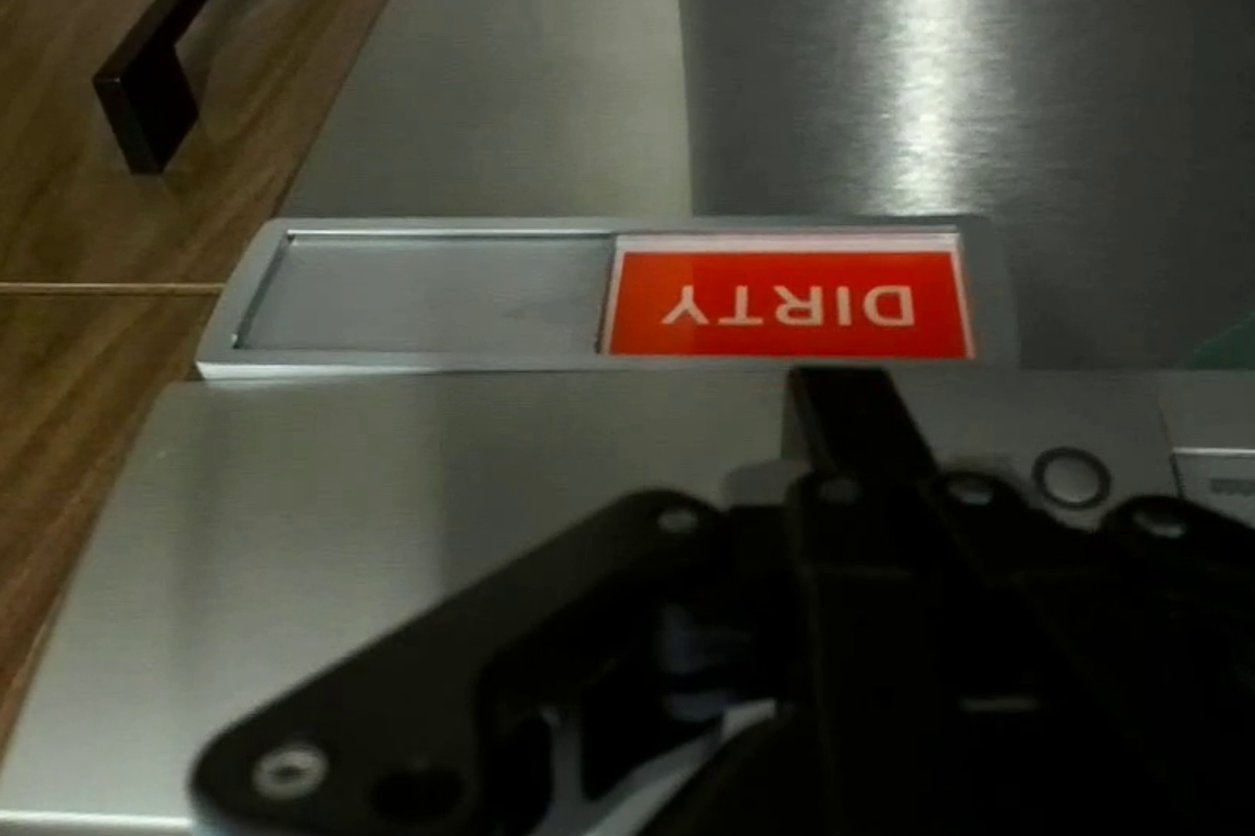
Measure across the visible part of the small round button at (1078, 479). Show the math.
Physical size ≈ 1.3 cm
Endpoints: (1032, 470), (1110, 485)
Size in pixels = √((1110 - 1032)² + (485 - 470)²) = 79 px
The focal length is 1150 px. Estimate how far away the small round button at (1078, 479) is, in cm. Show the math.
Distance = focal length · physical size / size in pixels = 1150 · 1.3 / 79 = 18.9 cm
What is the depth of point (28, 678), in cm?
20.7
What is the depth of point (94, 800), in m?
0.19
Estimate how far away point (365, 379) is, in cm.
24.4
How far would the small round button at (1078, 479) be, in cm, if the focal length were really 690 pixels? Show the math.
Distance = focal length · physical size / size in pixels = 690 · 1.3 / 79 = 11.4 cm
